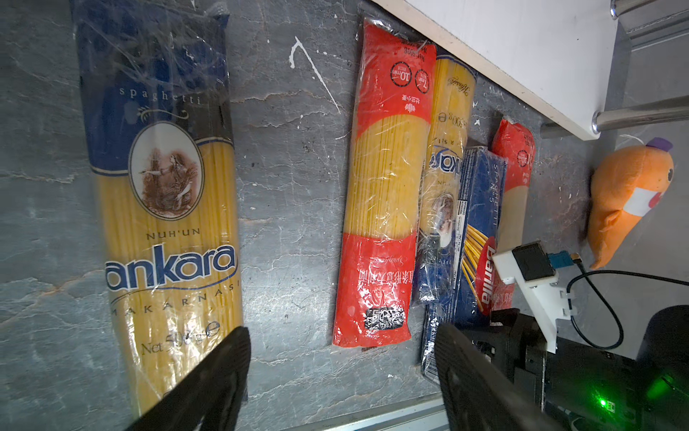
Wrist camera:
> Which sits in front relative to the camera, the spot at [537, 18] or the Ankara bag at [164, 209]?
I'd say the Ankara bag at [164, 209].
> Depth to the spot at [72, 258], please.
The camera is 0.155 metres from the spot at [72, 258].
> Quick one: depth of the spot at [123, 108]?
The depth is 0.139 metres.
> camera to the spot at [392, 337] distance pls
About 0.243 metres from the camera.
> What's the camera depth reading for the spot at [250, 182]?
Depth: 0.200 metres.
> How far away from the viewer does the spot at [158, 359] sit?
It's roughly 0.153 metres from the lens.
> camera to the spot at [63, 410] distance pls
Roughly 0.159 metres.
